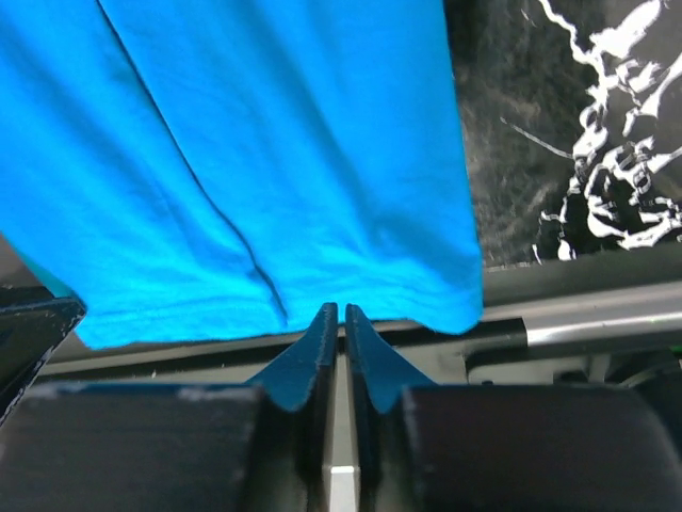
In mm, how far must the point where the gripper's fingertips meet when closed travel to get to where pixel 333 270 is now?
46

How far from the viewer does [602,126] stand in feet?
0.486

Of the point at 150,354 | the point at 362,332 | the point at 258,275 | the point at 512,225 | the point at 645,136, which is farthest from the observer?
the point at 150,354

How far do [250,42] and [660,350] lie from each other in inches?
8.81

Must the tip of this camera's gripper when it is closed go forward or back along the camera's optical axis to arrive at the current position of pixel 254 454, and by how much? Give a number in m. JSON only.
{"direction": "back", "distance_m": 0.104}

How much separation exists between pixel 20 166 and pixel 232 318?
0.374 feet

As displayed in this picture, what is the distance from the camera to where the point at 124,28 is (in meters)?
0.140

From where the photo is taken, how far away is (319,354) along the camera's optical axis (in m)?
0.103

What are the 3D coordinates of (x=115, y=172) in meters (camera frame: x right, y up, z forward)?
(-0.096, 0.037, 0.173)

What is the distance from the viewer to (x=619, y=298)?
0.202 m

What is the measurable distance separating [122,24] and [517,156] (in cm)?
14.8

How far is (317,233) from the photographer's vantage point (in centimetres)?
18.1

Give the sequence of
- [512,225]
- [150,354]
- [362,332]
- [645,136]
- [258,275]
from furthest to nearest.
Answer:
1. [150,354]
2. [258,275]
3. [512,225]
4. [645,136]
5. [362,332]

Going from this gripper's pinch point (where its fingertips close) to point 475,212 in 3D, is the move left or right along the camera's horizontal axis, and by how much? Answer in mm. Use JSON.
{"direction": "right", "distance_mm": 56}

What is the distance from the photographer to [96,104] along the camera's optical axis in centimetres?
15.6

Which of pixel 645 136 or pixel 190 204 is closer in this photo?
pixel 645 136

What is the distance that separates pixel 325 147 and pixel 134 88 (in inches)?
2.88

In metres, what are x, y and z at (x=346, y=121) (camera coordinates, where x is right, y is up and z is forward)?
(0.001, 0.051, 0.151)

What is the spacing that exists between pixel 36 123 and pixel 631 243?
0.248 meters

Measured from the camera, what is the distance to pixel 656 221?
6.62 inches

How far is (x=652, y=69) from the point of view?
13.6cm

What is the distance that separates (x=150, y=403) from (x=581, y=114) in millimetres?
163

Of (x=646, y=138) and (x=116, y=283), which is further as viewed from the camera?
(x=116, y=283)

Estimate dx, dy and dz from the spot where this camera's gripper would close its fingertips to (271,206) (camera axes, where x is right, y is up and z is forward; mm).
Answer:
(-29, 42, 25)

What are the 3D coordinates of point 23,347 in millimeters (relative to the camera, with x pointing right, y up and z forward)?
(-150, -40, 192)

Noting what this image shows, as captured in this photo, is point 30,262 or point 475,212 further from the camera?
point 30,262

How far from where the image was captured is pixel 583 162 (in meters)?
0.157
